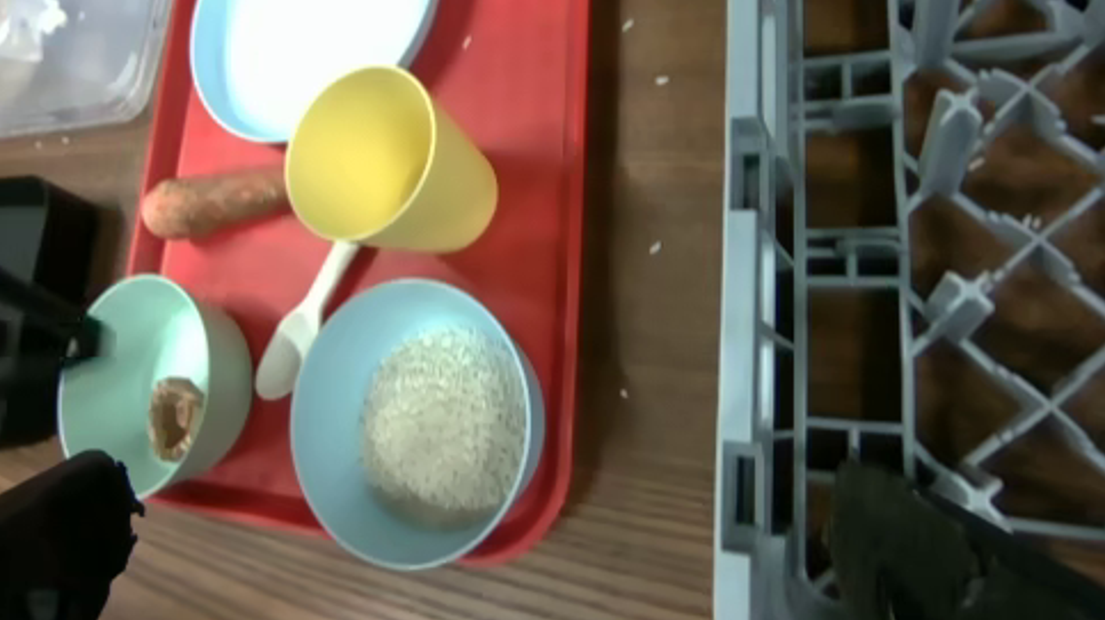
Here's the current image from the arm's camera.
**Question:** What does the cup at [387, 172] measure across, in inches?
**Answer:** 3.7 inches

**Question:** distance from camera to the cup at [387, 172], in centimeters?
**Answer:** 35.7 centimeters

